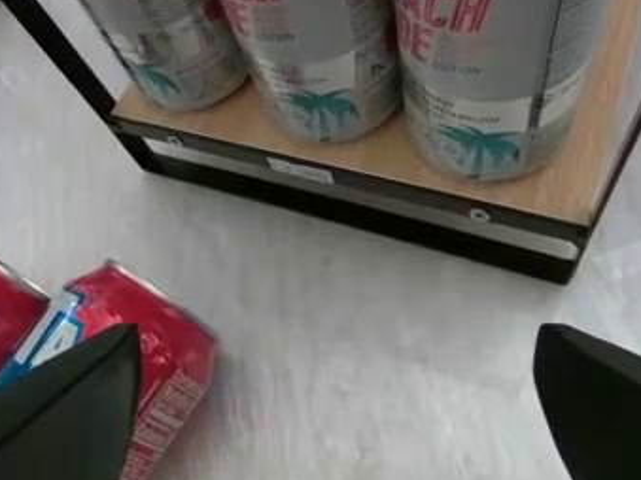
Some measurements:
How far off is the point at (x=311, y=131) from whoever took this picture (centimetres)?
About 22.7 centimetres.
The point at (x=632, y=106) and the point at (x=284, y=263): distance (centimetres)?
About 16.4 centimetres.
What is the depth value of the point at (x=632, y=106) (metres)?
About 0.270 metres.
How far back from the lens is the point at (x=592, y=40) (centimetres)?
About 16.9 centimetres.
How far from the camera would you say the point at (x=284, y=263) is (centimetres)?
About 26.8 centimetres.
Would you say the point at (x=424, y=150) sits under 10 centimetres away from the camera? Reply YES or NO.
NO.
